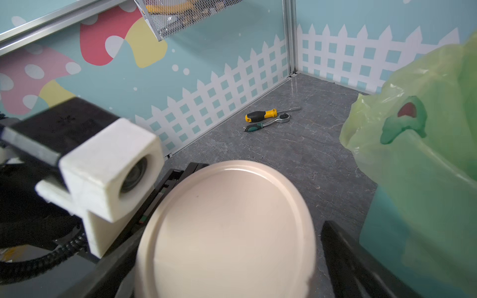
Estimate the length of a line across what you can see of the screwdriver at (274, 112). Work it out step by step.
True size ≈ 18.2 cm
Edge pixels: (245, 118), (298, 109)
Size in the image = √((298 - 245)² + (118 - 109)²) = 54 px
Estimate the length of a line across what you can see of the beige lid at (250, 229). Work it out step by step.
True size ≈ 7.7 cm
Edge pixels: (145, 229), (313, 229)
Size in the image = 313 - 145 = 168 px
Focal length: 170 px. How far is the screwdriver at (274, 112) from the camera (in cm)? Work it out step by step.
Distance = focal length × true size / size in the image = 170 × 18.2 / 54 = 57.3 cm
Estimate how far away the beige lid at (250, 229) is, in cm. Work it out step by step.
Distance = focal length × true size / size in the image = 170 × 7.7 / 168 = 7.8 cm
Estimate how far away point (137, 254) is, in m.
0.079
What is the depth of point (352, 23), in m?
0.495
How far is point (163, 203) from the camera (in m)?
0.091
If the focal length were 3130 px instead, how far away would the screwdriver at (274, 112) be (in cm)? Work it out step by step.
Distance = focal length × true size / size in the image = 3130 × 18.2 / 54 = 1054.9 cm
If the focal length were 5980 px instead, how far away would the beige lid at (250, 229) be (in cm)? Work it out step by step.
Distance = focal length × true size / size in the image = 5980 × 7.7 / 168 = 274.1 cm
